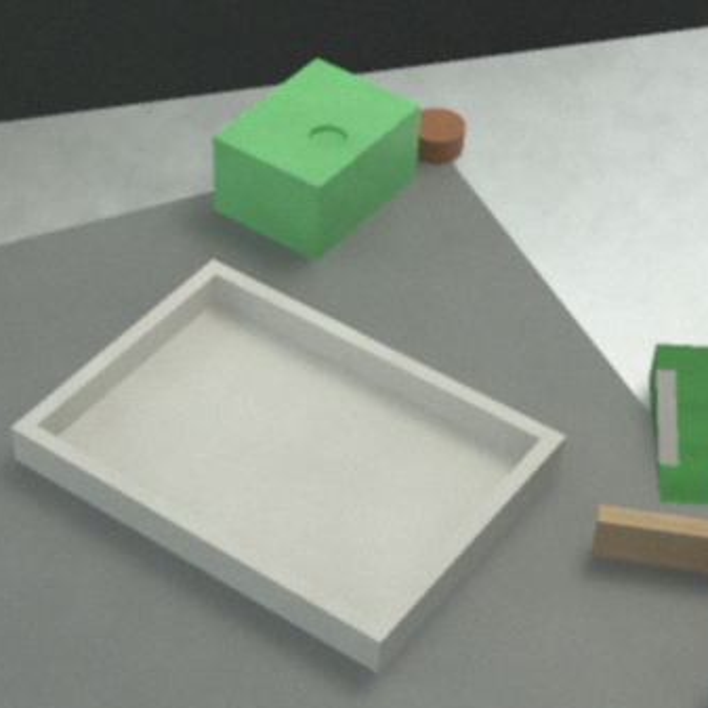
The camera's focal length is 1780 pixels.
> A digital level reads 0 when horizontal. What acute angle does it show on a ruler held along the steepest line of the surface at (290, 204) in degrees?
About 90 deg
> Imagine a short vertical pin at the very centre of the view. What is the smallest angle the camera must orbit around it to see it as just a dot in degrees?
About 47 deg
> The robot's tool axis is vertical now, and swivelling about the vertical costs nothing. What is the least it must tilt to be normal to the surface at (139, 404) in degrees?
About 0 deg
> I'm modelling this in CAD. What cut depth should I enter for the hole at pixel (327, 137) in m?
About 0.003 m
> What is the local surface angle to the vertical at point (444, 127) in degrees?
About 90 deg
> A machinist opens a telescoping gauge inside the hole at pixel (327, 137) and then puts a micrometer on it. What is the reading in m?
About 0.017 m
